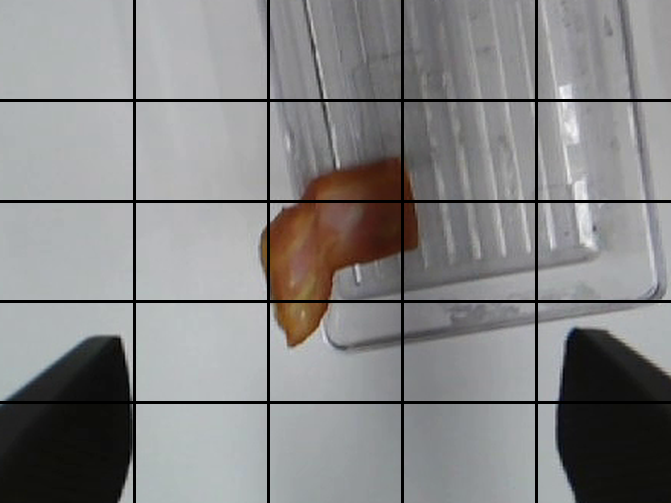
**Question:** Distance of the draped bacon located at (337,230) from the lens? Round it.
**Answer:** 33 cm

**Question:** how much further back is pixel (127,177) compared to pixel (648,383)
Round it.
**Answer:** 23 cm

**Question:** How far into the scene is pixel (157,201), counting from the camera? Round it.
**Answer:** 33 cm

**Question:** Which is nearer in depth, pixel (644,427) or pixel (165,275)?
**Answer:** pixel (644,427)

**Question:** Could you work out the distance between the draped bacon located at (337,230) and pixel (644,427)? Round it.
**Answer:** 24 cm

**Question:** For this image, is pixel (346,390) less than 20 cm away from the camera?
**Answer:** no

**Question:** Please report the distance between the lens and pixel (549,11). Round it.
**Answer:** 32 cm

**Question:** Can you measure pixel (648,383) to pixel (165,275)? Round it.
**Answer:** 26 cm

